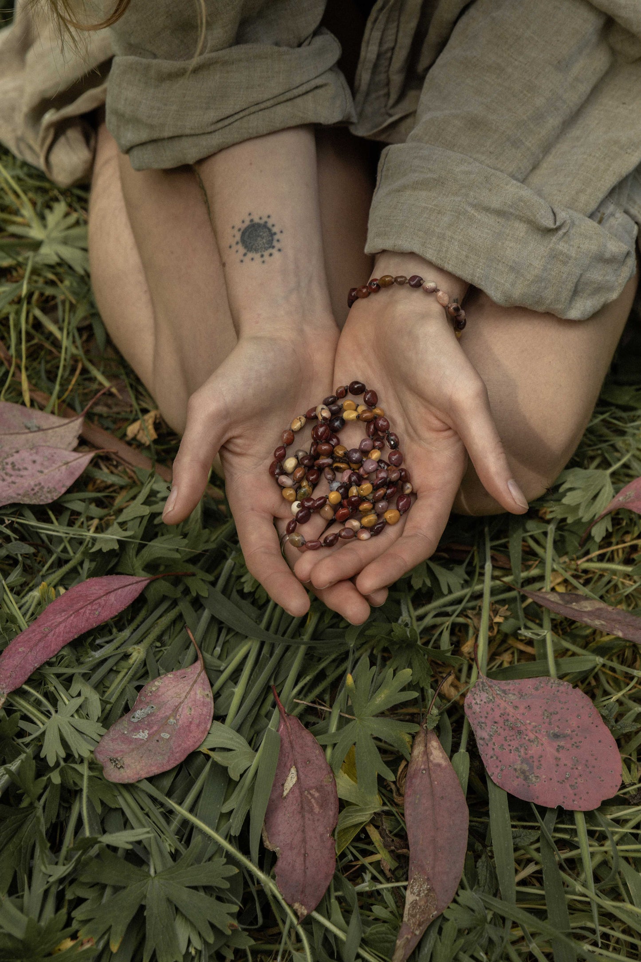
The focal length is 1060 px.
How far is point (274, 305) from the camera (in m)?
0.655
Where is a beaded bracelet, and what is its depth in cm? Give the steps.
Pixel: (416, 285)
Opposite edges: (350, 288), (464, 312)
Size in pixels = sqrt((464 - 350)^2 + (312 - 288)^2) = 116 px
Physical size ≈ 6.8 cm
Distance = focal length * physical size / size in pixels = 1060 * 6.8 / 116 = 62.1 cm
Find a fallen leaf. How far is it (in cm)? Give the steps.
Pixel: (301, 816)
Opposite edges: (274, 691), (304, 914)
Size in pixels = sqrt((304 - 274)^2 + (914 - 691)^2) = 225 px
Physical size ≈ 11.1 cm
Distance = focal length * physical size / size in pixels = 1060 * 11.1 / 225 = 52.3 cm
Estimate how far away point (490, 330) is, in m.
0.644
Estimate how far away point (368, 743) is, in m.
0.534
